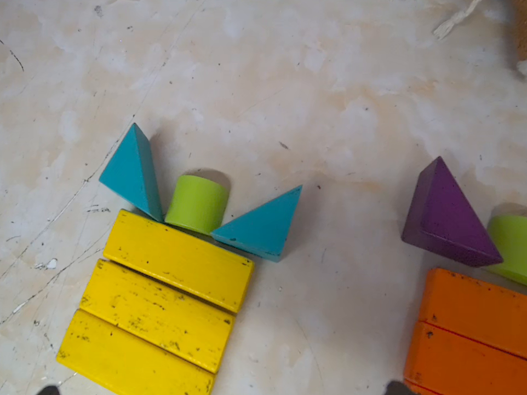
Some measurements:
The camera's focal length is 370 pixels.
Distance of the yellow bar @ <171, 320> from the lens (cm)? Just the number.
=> 21.2
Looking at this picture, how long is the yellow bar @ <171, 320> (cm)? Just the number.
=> 8.8
